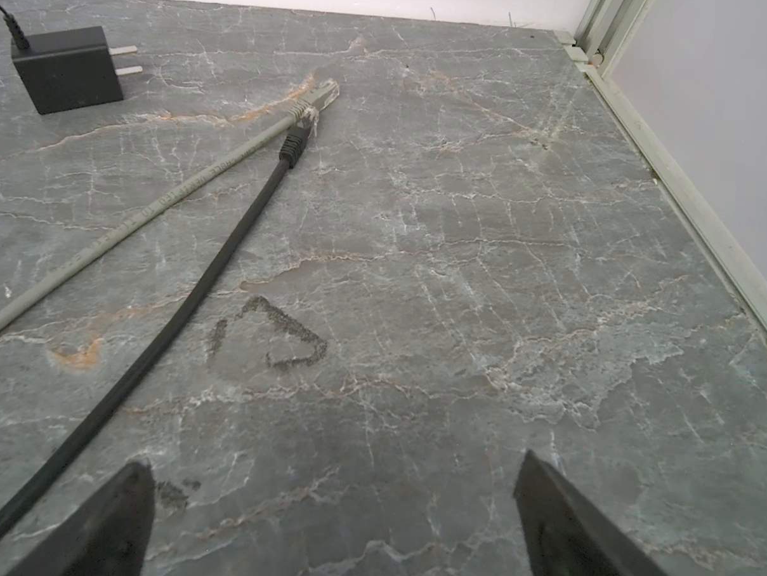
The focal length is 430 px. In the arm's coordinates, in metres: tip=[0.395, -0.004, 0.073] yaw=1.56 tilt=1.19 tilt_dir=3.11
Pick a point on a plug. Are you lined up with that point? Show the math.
Plug: at (65, 62)
Going straight down, the gripper lands at: (322, 537)
Gap right in the image ≈ -0.150 m
Gap up in the image ≈ 0.208 m
Image right, in the arm's axes = (cos(yaw), sin(yaw)) = (cos(1.56), sin(1.56)) = (0.011, 1.000)
Image up, in the arm's axes = (-sin(yaw), cos(yaw)) = (-1.000, 0.011)
Move = gap right × image right + gap up × image up = -0.150 × (0.011, 1.000) + 0.208 × (-1.000, 0.011) = (-0.210, -0.148) m
New position = tip + move = (0.395, -0.004) + (-0.210, -0.148) = (0.185, -0.152) m
Distance to move = √((-0.210)² + (-0.148)²) = 0.257 m
Lined up (within 0.02 m)? 0.257 ≥ 0.02, so no
